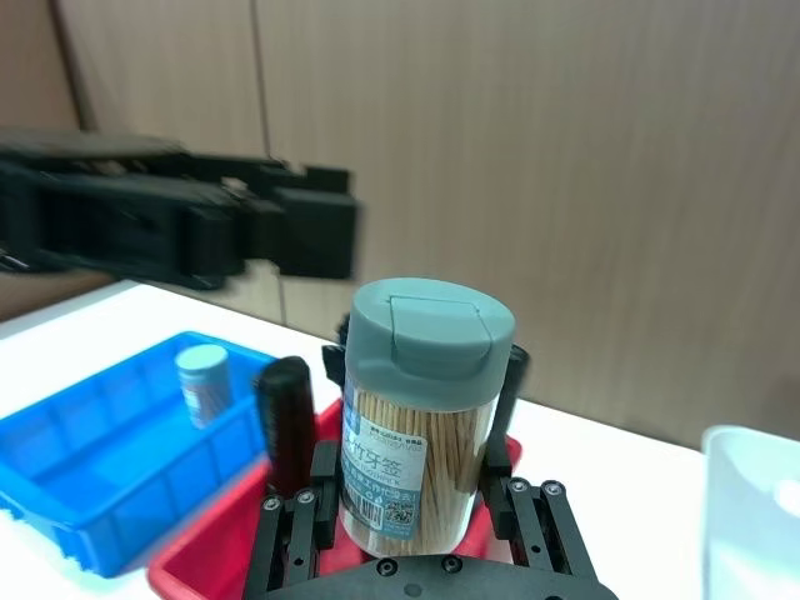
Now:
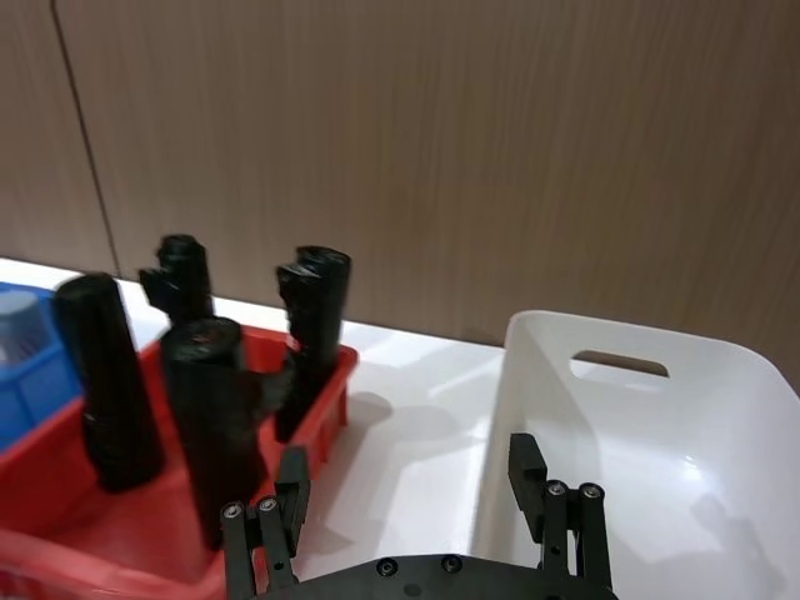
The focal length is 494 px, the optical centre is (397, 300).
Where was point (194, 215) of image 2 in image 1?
[358, 277]
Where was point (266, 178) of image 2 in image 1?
[431, 248]
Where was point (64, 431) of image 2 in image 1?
[250, 497]
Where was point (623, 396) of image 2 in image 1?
out of view
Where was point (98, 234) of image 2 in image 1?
[271, 286]
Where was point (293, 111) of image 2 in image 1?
[464, 187]
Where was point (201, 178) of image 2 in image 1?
[369, 244]
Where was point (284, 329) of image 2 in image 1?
hidden
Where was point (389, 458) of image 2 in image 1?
hidden
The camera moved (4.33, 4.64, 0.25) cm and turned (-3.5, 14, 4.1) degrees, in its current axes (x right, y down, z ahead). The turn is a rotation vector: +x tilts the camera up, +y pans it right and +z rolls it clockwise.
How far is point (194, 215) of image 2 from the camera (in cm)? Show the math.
Match in image 1: (358, 277)
Lens distortion: small
Without the rotation = (358, 277) rotated by (3.5, -14, -4.1) degrees = (228, 252)
Parallax in y = 252 - 215 = 37 px
Pixels from centre = 252 - 300 = -48 px
Depth = (focal length * move down - pixels from centre * move ahead) / parallax = (494 * 4.64 - (-48) * 0.25) / 37 = (2292.16 - (-12)) / 37 = 2304.16 / 37 = 62.3 cm
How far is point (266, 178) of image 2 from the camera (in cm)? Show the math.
Match in image 1: (431, 248)
Lens distortion: small
Without the rotation = (431, 248) rotated by (3.5, -14, -4.1) degrees = (304, 218)
Parallax in y = 218 - 178 = 40 px
Pixels from centre = 218 - 300 = -82 px
Depth = (focal length * move down - pixels from centre * move ahead) / parallax = (494 * 4.64 - (-82) * 0.25) / 40 = (2292.16 - (-20.5)) / 40 = 2312.66 / 40 = 57.8 cm
